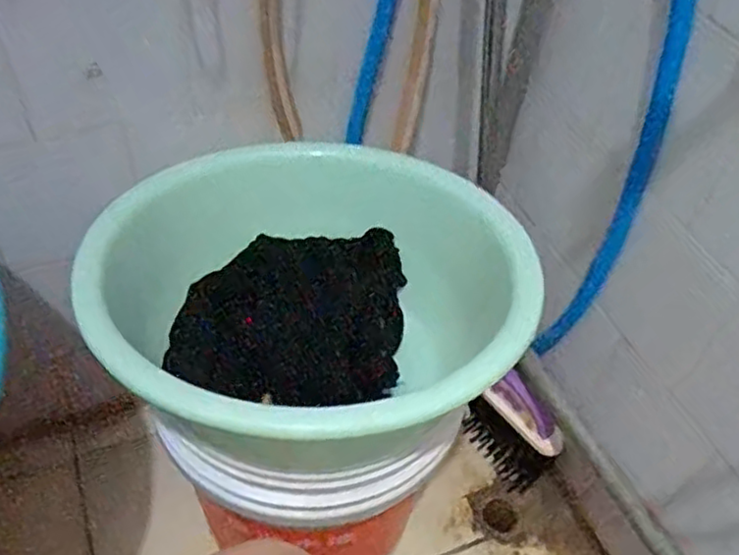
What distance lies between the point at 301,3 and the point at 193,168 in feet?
0.630

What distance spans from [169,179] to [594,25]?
1.420ft

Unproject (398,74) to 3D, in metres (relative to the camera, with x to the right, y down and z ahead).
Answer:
(0.029, -0.209, 0.758)

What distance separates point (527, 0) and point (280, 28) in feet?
0.802

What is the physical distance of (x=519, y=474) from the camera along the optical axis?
928 mm

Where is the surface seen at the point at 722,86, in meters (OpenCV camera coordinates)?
(0.273, -0.144, 0.571)

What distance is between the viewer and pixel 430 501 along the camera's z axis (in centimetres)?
91.4

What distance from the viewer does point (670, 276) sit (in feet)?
2.263

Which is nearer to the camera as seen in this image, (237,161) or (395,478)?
(395,478)

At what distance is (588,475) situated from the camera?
90.5cm

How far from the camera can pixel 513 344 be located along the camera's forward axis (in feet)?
1.589

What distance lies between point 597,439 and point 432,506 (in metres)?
0.245

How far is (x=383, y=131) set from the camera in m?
0.796

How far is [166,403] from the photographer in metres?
0.431

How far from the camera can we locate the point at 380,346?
0.687 metres

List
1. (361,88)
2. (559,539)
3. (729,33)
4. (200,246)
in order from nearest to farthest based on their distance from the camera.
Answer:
(729,33)
(200,246)
(361,88)
(559,539)

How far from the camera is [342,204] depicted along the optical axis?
0.692 metres

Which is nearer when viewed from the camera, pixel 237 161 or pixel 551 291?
pixel 237 161

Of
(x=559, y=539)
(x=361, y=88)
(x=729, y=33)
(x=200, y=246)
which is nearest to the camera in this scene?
(x=729, y=33)

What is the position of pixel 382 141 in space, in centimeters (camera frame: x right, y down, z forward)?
(1.3, -14.9, 80.4)

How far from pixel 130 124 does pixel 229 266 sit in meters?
0.229

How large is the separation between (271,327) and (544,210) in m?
0.349
